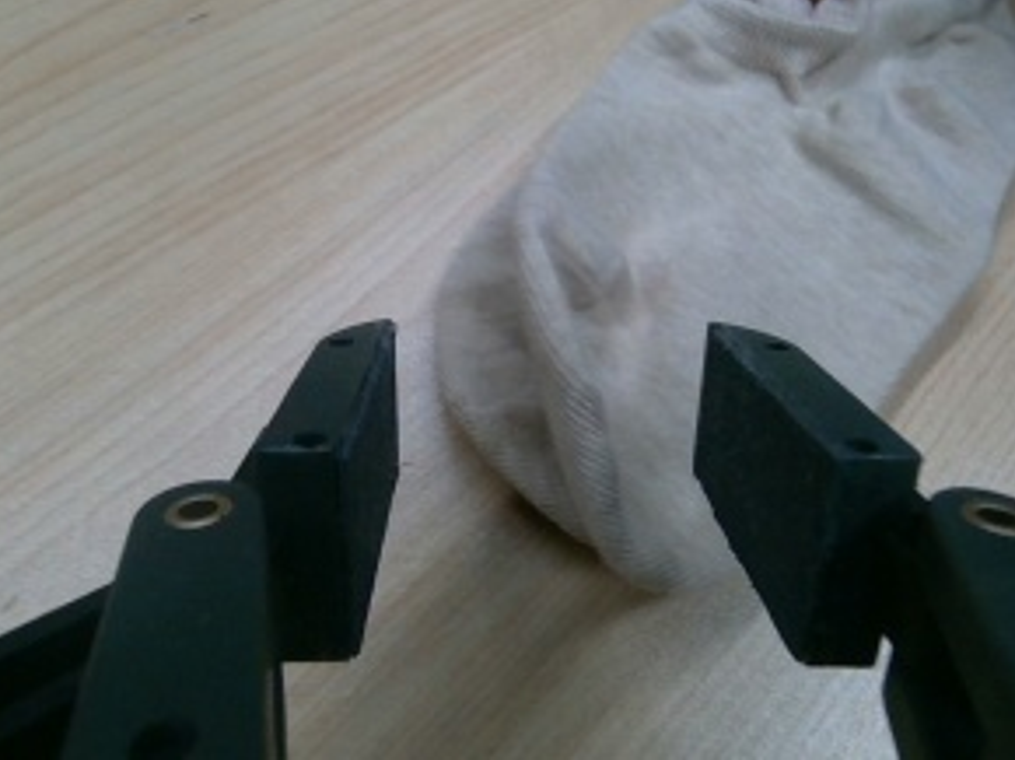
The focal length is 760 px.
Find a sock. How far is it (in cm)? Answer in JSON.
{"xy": [764, 218], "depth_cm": 16.0}
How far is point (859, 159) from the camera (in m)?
0.169
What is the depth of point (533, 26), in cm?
19.8
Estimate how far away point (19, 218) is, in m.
0.161
